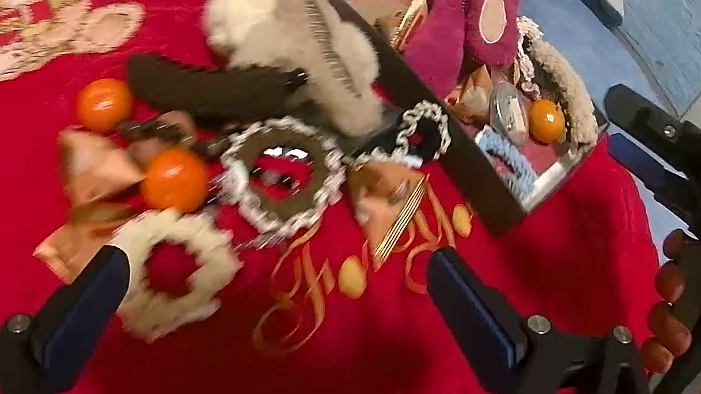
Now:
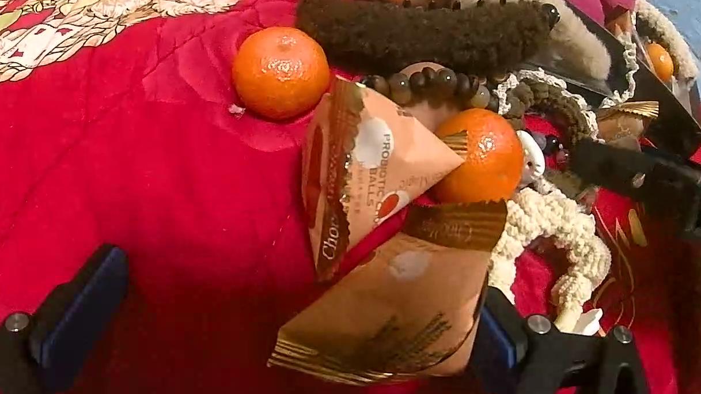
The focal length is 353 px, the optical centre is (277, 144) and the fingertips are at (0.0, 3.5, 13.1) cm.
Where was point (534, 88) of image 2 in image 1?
[279, 133]
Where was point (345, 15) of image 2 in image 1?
[144, 74]
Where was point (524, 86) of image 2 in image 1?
[269, 132]
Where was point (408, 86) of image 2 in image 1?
[138, 129]
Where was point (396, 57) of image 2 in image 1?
[164, 106]
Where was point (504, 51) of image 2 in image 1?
[237, 107]
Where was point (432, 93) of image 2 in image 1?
[161, 134]
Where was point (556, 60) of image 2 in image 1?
[314, 112]
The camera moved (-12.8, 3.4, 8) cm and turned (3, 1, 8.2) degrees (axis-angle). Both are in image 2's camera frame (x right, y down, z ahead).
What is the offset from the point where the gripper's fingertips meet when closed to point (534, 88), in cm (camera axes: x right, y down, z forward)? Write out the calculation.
Same point in image 1: (279, 133)
Lens distortion: too large to triangulate
Estimated depth: about 13.9 cm
Right of the camera: about 12.7 cm
Down from the camera: about -2.8 cm
Offset = (right, down, depth) - fingertips = (12.7, -2.8, 13.9) - (0.0, 3.5, 13.1) = (12.7, -6.3, 0.8) cm
Between the fingers? no
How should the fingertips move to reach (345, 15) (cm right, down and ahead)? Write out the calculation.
Same point in image 1: (144, 74)
Lens distortion: too large to triangulate
Estimated depth: about 14.6 cm
Right of the camera: about 3.0 cm
Down from the camera: about -5.6 cm
Offset = (right, down, depth) - fingertips = (3.0, -5.6, 14.6) - (0.0, 3.5, 13.1) = (3.0, -9.1, 1.5) cm
Between the fingers? no
